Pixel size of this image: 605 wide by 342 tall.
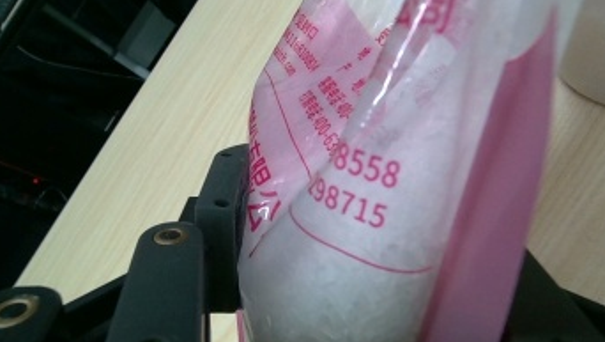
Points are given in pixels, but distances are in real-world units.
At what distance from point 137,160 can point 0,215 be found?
1.157m

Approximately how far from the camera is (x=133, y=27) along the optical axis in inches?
58.26

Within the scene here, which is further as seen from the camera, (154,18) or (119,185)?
(154,18)

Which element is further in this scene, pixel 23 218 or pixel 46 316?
pixel 23 218

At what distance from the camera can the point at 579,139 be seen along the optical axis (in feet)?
0.509

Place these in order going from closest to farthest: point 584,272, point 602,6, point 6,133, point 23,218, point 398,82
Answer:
point 398,82
point 602,6
point 584,272
point 23,218
point 6,133

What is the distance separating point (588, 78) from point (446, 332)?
136mm

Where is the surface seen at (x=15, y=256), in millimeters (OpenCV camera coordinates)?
(-969, 286, 1226)

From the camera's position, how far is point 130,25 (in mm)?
1479

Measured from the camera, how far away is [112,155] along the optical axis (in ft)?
1.455

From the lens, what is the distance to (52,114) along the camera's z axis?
1.411m

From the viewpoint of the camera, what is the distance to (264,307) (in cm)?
7.2

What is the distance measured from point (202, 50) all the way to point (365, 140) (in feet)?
1.288

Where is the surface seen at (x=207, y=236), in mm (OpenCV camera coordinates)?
(-20, 14, 81)

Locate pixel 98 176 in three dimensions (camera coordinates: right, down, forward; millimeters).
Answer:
(-244, 6, 444)

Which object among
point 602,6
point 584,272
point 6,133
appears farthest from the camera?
point 6,133

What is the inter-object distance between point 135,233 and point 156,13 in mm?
1408

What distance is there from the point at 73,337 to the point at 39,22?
167.0 centimetres

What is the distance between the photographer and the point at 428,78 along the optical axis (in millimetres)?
53

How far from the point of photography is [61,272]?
39.7cm

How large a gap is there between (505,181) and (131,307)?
0.185 feet

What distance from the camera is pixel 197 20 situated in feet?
1.492

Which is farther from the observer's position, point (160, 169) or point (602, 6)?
point (160, 169)
